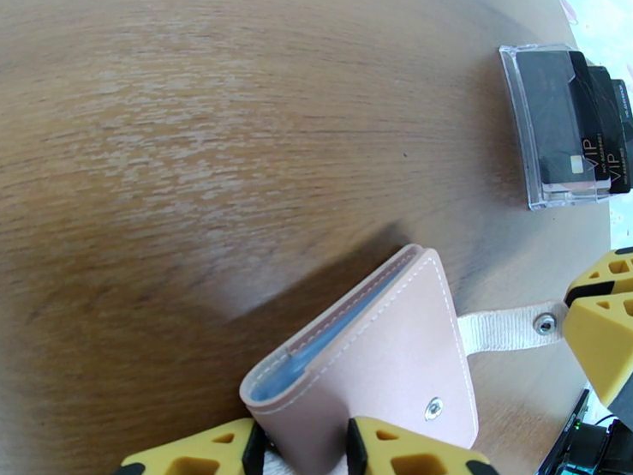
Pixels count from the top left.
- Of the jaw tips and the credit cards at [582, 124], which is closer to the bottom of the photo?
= the jaw tips
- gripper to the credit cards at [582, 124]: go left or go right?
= right
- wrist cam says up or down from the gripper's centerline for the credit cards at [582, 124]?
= up
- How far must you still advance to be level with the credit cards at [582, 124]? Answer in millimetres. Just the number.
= 110
